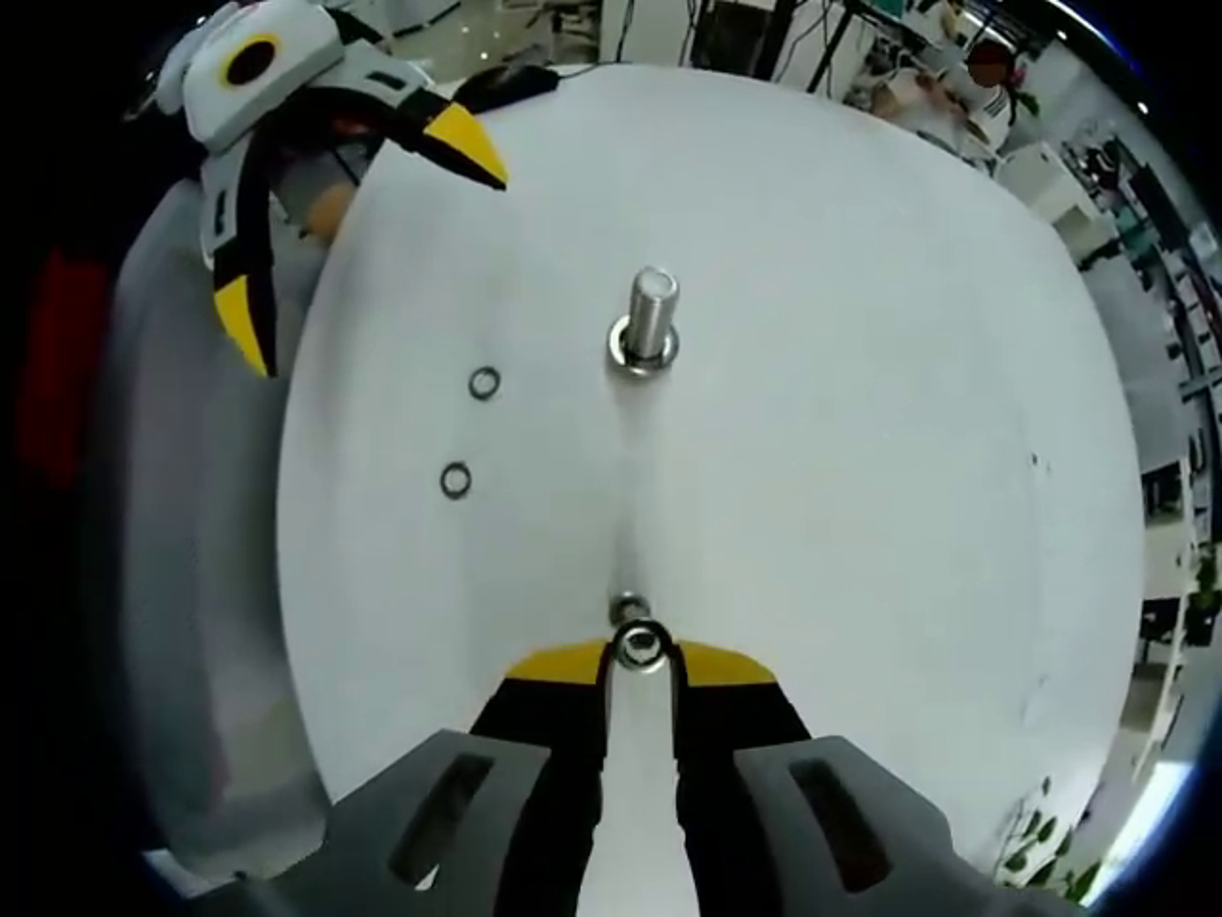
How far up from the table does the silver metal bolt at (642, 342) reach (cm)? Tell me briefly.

I'd say 6.7 centimeters.

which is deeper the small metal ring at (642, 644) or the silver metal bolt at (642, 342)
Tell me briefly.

It would be the silver metal bolt.

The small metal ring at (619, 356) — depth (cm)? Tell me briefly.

Around 19.7 centimeters.

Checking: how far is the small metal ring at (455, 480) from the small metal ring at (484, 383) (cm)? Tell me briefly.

My estimate is 5.4 centimeters.

